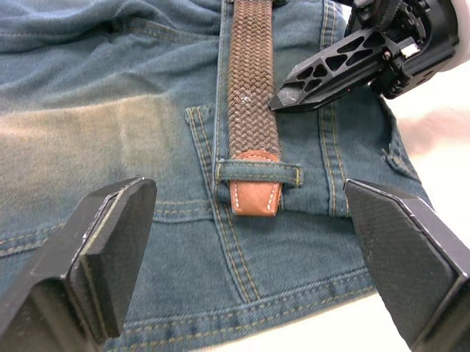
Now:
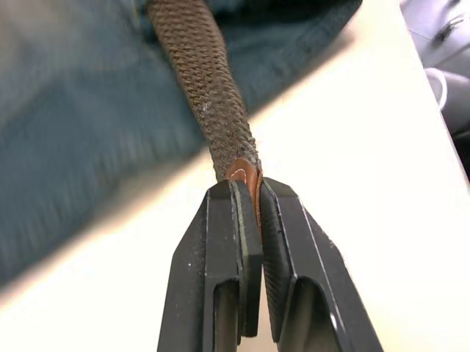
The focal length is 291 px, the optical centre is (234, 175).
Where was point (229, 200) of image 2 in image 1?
on the gripper
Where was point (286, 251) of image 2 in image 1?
on the gripper
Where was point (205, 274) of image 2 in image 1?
on the gripper
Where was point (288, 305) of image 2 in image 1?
on the gripper
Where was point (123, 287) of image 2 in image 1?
out of view
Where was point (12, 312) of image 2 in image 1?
out of view
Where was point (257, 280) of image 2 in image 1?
on the gripper
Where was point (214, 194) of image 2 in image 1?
on the gripper
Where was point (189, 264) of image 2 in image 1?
on the gripper
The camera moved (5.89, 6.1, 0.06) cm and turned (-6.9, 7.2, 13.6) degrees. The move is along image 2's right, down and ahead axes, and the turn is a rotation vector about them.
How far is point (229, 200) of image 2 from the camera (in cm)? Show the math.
Match in image 1: it moves with the camera, so can't triangulate
Depth: about 7.3 cm
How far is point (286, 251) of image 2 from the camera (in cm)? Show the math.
Match in image 1: it moves with the camera, so can't triangulate
Depth: about 6.3 cm
